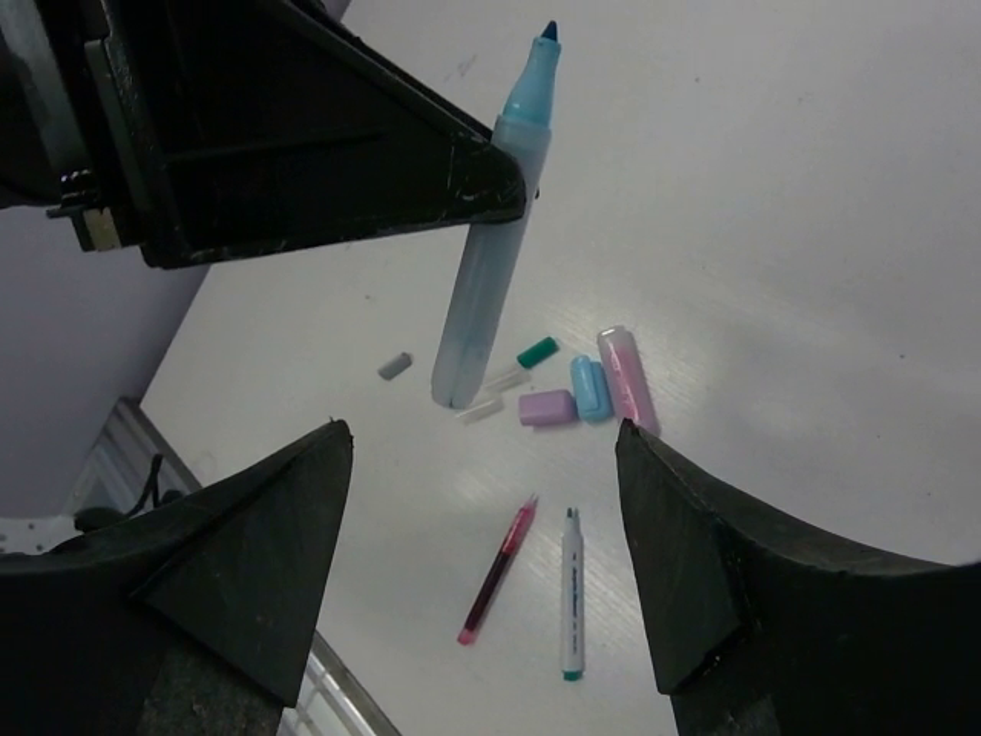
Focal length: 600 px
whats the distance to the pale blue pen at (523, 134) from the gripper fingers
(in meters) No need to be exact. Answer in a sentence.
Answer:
The pale blue pen at (523, 134) lies roughly 0.07m from the fingertips.
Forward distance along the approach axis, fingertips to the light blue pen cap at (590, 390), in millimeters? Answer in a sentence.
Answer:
Projected onto the approach axis, the distance from the fingertips to the light blue pen cap at (590, 390) comes to 181mm.
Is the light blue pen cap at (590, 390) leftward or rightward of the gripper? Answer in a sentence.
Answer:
The side of the gripper that the light blue pen cap at (590, 390) is on is the right.
